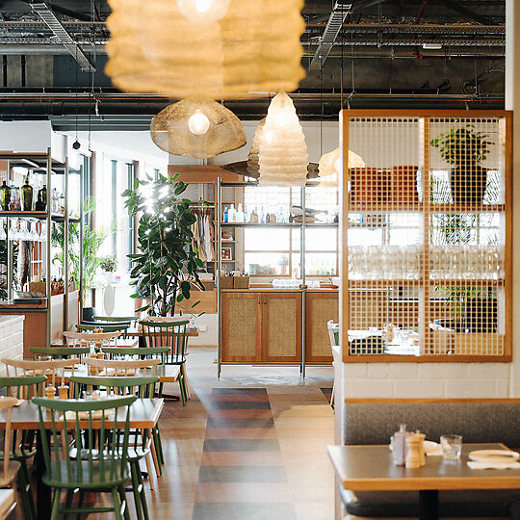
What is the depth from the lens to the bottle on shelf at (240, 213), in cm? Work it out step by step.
Opposite edges: (239, 203), (240, 223)
True size across the line of sight ≈ 32.0 cm
Size in the image = sqrt((240 - 239)^2 + (223 - 203)^2) = 20 px
Focal length ≈ 690 px
Depth = focal length * true size / size in the image = 690 * 32.0 / 20 = 1104.0 cm
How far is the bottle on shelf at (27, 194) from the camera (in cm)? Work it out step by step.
Opposite edges: (27, 176), (27, 211)
True size across the line of sight ≈ 38.7 cm
Size in the image = 211 - 176 = 35 px
Depth = focal length * true size / size in the image = 690 * 38.7 / 35 = 762.9 cm
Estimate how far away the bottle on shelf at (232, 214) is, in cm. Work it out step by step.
Opposite edges: (232, 203), (231, 223)
True size across the line of sight ≈ 31.4 cm
Size in the image = sqrt((232 - 231)^2 + (223 - 203)^2) = 20 px
Depth = focal length * true size / size in the image = 690 * 31.4 / 20 = 1083.3 cm
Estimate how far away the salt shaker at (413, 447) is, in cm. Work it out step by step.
Opposite edges: (416, 431), (416, 468)
True size across the line of sight ≈ 17.7 cm
Size in the image = 468 - 431 = 37 px
Depth = focal length * true size / size in the image = 690 * 17.7 / 37 = 330.1 cm
